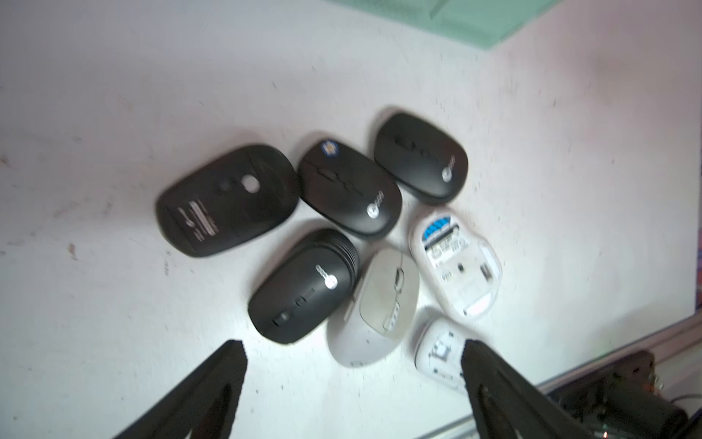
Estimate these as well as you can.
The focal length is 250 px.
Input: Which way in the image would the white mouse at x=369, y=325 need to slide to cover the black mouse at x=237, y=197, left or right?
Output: left
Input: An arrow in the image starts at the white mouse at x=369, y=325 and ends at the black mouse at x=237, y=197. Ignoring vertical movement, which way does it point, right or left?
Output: left
